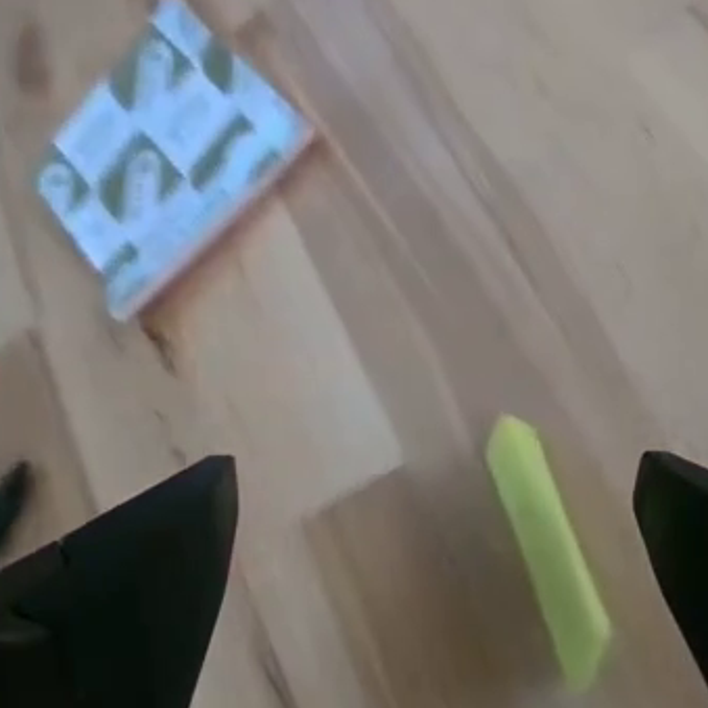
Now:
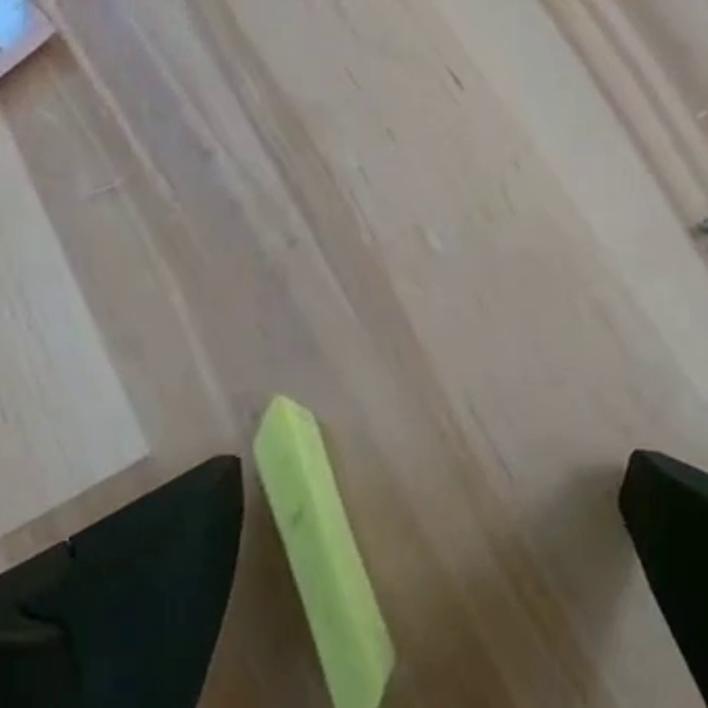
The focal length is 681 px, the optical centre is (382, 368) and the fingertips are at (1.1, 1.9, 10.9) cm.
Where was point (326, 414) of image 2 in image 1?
[546, 429]
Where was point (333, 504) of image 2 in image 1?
[553, 502]
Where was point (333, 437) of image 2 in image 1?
[551, 448]
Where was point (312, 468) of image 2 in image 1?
[534, 474]
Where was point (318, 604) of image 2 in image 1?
[546, 581]
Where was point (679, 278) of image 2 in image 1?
out of view
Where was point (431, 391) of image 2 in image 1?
[636, 407]
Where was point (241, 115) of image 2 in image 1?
[460, 179]
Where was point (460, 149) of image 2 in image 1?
[652, 190]
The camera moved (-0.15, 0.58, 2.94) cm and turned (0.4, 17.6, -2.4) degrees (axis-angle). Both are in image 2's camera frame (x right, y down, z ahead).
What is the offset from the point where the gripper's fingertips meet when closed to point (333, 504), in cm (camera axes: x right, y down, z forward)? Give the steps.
Match in image 1: (553, 502)
Lens distortion: small
With the camera's turn undone = (553, 502) rotated by (-0.4, -17.6, 2.4) degrees = (335, 506)
Shift in x = 335 - 333 = 2 px, too small to triangulate
Estimated depth ~ 11.4 cm
Right of the camera = (x - centre x) * depth / focal length = (333 - 382) * 11.4 / 681 = -0.8 cm
Down from the camera = (y - centre y) * depth / focal length = (504 - 368) * 11.4 / 681 = 2.3 cm
Offset = (right, down, depth) - fingertips = (-0.8, 2.3, 11.4) - (1.1, 1.9, 10.9) = (-1.9, 0.4, 0.5) cm
Between the fingers? yes
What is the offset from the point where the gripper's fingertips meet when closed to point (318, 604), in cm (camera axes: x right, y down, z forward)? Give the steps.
Match in image 1: (546, 581)
Lens distortion: small
With the camera's turn undone = (546, 581) rotated by (-0.4, -17.6, 2.4) degrees = (325, 583)
Shift in y = 583 - 604 = -21 px
Pixels from centre = 583 - 368 = 215 px
Depth = (focal length * move down - pixels from centre * move ahead) / shift = (681 * 0.58 - 215 * 2.94) / (-21) = (394.98 - 632.1) / (-21) = -237.12 / (-21) = 11.3 cm
Right of the camera = (x - centre x) * depth / focal length = (318 - 382) * 11.3 / 681 = -1.1 cm
Down from the camera = (y - centre y) * depth / focal length = (604 - 368) * 11.3 / 681 = 3.9 cm
Offset = (right, down, depth) - fingertips = (-1.1, 3.9, 11.3) - (1.1, 1.9, 10.9) = (-2.2, 2.0, 0.4) cm
Between the fingers? no
